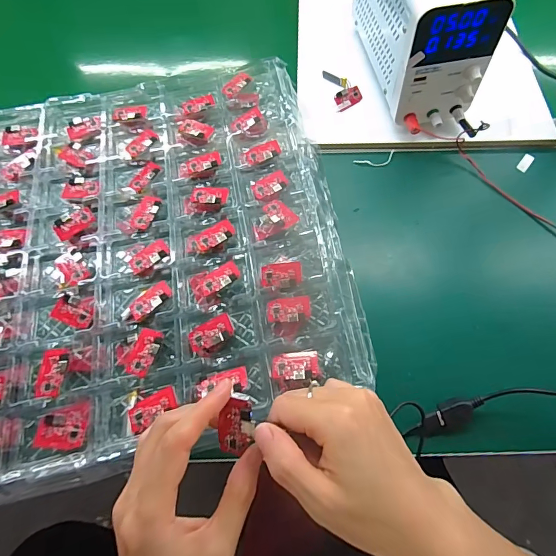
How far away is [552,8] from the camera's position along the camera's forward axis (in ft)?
1.73

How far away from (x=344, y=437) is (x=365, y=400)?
28 millimetres

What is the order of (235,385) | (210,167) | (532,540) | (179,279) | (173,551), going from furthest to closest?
(532,540) > (210,167) > (179,279) > (235,385) > (173,551)

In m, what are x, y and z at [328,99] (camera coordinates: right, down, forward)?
(0.063, -0.220, 0.438)

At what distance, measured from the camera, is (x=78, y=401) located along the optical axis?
355mm

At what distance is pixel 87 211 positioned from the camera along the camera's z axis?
39.9 cm

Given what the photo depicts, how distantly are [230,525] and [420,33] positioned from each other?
375 millimetres

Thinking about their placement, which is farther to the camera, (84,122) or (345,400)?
(84,122)

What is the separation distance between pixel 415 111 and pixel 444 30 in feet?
0.36

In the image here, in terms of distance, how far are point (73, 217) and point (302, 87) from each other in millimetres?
291

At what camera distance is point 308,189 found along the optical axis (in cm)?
36.2

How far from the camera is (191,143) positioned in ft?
1.40

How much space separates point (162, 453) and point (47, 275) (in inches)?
9.63

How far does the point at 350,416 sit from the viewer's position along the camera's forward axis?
225mm

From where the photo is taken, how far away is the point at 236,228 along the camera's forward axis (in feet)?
1.24

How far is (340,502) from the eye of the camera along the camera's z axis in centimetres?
21.7

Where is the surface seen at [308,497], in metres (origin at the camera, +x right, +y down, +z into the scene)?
(0.018, 0.107, 0.218)

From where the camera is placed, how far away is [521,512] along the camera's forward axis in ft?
2.96

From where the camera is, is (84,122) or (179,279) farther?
(84,122)

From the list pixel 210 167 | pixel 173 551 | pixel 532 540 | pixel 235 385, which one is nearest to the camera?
pixel 173 551

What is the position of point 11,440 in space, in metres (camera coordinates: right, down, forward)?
(-0.198, 0.116, 0.345)

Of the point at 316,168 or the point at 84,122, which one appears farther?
the point at 84,122

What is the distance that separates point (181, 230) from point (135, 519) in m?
0.23
